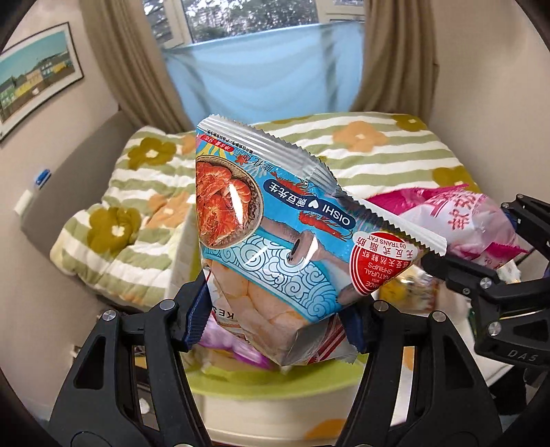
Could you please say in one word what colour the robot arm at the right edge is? Black
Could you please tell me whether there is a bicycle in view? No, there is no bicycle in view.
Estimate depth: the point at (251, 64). 114 centimetres.
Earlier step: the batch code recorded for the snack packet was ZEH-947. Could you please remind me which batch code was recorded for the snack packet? The recorded batch code was ZEH-947.
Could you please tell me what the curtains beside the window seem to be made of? Fabric
